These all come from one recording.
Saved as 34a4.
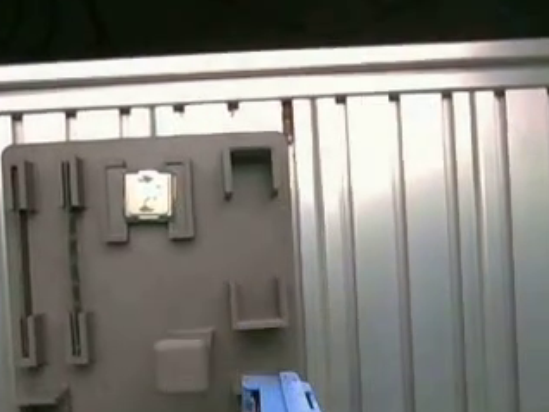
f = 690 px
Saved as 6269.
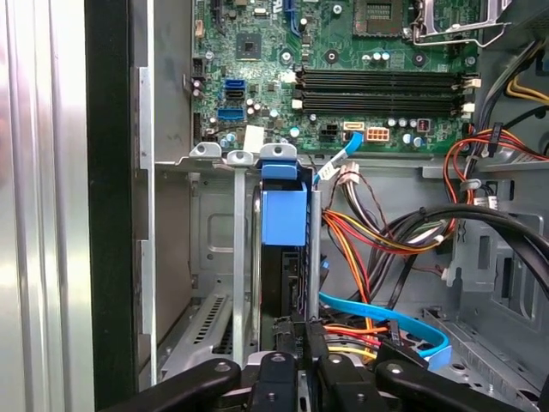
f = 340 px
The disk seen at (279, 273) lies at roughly 0.17 m from the camera.
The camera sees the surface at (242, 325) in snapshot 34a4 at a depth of 0.46 m.
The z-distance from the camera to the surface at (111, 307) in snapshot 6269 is 0.15 m.
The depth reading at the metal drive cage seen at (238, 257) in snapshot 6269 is 0.17 m.
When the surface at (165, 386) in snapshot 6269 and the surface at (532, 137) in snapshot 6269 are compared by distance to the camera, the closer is the surface at (165, 386) in snapshot 6269.
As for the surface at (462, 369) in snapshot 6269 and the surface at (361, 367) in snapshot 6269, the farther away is the surface at (462, 369) in snapshot 6269.
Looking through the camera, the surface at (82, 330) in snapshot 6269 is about 0.33 m away.
